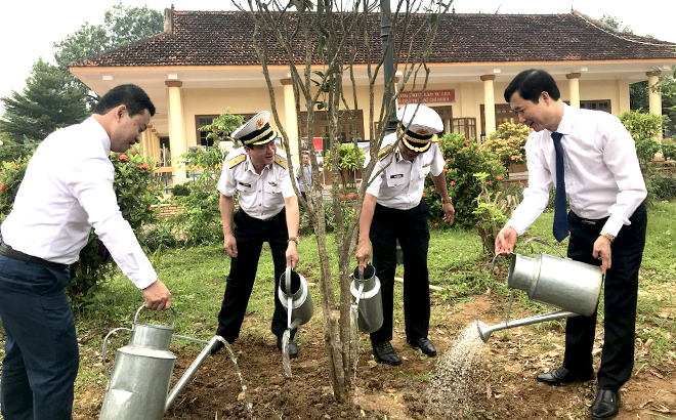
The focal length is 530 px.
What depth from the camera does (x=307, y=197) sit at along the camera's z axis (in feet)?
8.94

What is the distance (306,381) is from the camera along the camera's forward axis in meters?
3.15

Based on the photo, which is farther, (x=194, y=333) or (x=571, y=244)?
(x=194, y=333)

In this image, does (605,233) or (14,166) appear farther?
(14,166)

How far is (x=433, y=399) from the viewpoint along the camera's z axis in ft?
9.76

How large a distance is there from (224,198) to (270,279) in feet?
7.78

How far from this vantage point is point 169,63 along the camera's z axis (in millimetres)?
13336

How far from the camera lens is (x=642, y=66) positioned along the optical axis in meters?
17.1

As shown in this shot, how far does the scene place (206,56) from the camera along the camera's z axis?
46.0ft

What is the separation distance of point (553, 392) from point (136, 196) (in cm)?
384

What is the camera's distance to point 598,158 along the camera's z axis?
9.12ft

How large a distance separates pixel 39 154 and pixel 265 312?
297 centimetres

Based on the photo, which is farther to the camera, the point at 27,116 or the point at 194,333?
the point at 27,116

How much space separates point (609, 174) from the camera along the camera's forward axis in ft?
9.14

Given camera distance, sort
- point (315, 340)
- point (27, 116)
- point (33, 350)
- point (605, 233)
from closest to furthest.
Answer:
point (33, 350), point (605, 233), point (315, 340), point (27, 116)

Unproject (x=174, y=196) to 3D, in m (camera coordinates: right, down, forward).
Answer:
(-3.38, -0.29, 10.98)

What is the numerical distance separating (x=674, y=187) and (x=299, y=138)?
11.4m

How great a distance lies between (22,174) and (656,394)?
5.14 meters

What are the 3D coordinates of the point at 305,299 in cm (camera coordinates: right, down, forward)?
(-21, 57, 341)

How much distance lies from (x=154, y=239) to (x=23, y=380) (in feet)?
20.7

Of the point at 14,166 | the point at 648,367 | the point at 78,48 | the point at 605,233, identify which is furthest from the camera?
the point at 78,48

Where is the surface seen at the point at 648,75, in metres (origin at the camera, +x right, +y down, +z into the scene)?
(10.23, -4.43, 17.48)

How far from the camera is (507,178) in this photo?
35.9 feet
